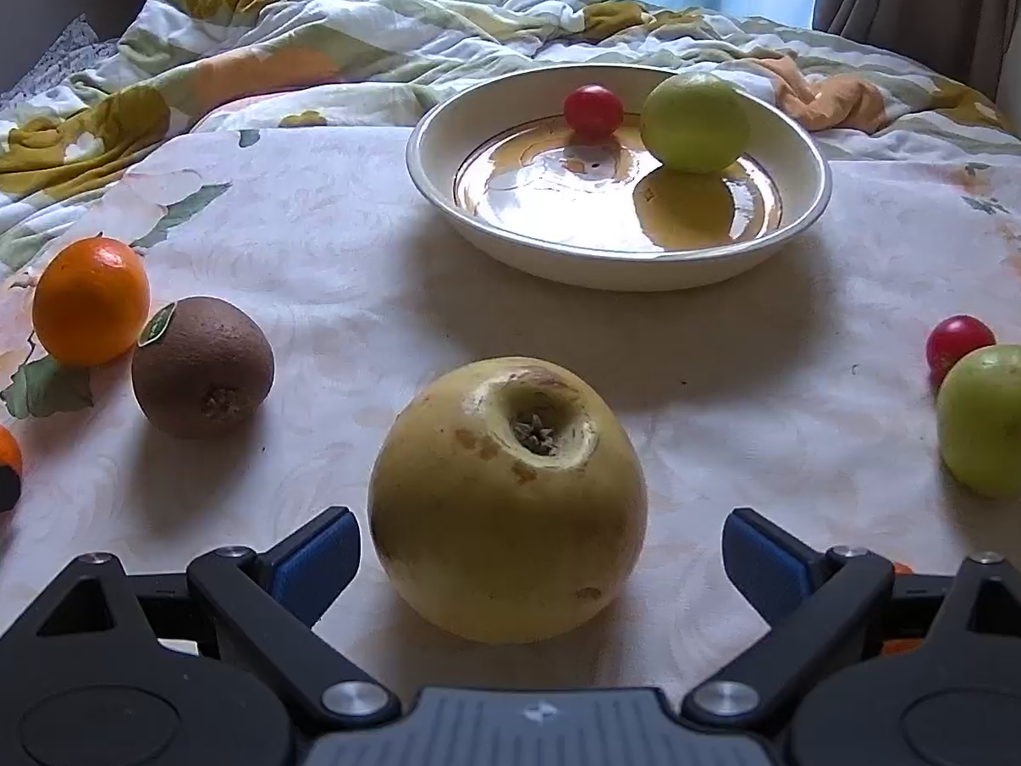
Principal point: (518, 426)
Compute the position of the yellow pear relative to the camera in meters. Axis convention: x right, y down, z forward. (-0.005, 0.024, 0.113)
